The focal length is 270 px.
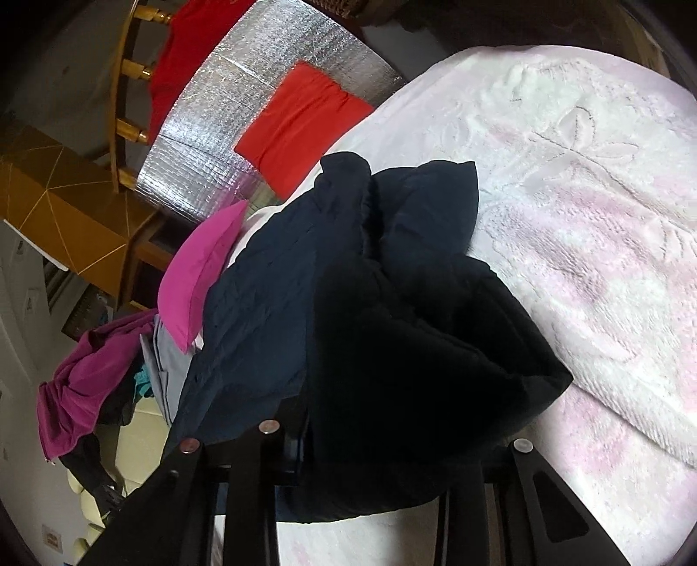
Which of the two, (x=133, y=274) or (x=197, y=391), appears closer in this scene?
(x=197, y=391)

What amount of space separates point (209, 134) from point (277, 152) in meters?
0.34

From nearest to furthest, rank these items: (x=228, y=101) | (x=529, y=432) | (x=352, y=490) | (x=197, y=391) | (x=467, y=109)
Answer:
(x=352, y=490) < (x=529, y=432) < (x=467, y=109) < (x=197, y=391) < (x=228, y=101)

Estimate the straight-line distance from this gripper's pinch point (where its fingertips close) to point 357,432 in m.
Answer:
0.05

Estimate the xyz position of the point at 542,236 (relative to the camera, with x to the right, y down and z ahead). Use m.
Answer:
(0.117, -0.041, 0.132)

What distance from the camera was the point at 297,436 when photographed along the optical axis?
75 mm

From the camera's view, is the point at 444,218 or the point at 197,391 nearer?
the point at 444,218

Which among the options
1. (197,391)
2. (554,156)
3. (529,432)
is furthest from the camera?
(197,391)

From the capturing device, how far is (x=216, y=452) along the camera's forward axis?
68 millimetres

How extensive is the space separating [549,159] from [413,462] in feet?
0.73

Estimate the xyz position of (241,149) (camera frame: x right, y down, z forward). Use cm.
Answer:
(-39.8, -55.5, 79.9)

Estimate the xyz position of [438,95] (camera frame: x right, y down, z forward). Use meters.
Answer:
(0.143, -0.343, 0.328)

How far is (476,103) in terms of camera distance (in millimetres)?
246

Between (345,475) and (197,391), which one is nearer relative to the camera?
(345,475)

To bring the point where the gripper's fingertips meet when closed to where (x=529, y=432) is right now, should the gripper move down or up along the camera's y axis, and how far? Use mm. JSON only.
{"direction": "down", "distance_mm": 24}

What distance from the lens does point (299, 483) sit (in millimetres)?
65

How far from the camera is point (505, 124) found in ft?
0.65

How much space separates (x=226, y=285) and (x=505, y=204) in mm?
330

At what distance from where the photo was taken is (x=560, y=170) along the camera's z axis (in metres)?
0.13

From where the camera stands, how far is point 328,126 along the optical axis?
636mm

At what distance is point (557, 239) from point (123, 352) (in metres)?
1.09

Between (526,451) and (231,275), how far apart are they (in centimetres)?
35.7

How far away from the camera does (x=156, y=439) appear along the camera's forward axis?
0.62 m

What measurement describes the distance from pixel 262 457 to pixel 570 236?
7.16 inches

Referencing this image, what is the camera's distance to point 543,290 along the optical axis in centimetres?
12.1

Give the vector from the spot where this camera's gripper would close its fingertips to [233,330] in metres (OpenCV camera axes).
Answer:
(-0.135, -0.006, 0.154)

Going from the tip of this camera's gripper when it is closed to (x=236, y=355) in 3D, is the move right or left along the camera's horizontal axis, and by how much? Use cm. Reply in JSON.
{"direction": "left", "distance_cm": 12.2}
